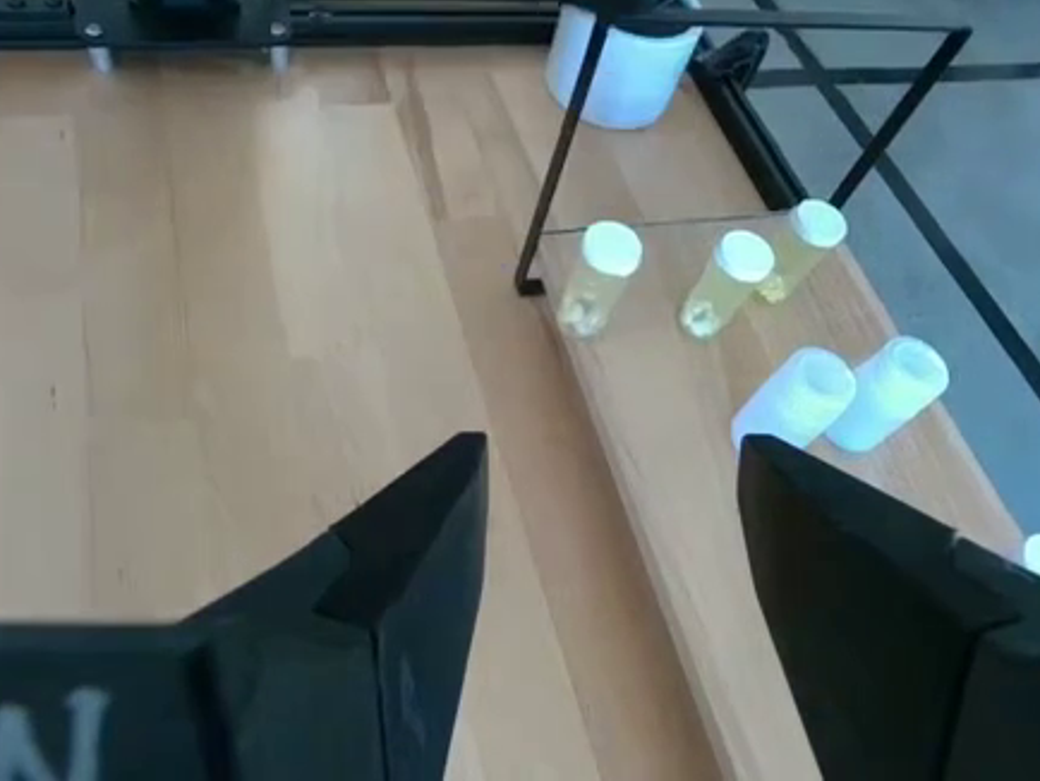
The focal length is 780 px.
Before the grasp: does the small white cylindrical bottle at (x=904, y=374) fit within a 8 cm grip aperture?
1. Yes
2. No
1. Yes

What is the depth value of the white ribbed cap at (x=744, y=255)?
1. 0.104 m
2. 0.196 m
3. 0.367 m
3. 0.367 m

